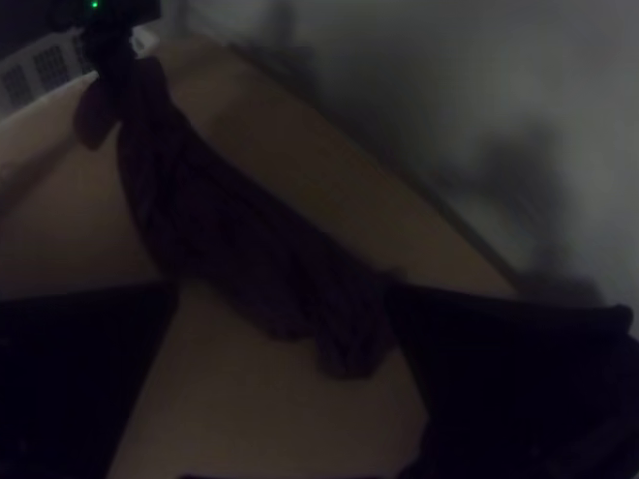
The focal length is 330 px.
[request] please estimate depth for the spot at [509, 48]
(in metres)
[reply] 0.38 m
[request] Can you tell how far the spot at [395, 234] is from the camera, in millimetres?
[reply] 497 mm
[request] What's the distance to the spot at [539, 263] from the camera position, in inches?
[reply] 22 in
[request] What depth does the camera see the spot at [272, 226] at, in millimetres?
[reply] 447 mm
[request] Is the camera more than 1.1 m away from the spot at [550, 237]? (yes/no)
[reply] No
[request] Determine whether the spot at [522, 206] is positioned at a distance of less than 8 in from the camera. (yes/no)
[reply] No
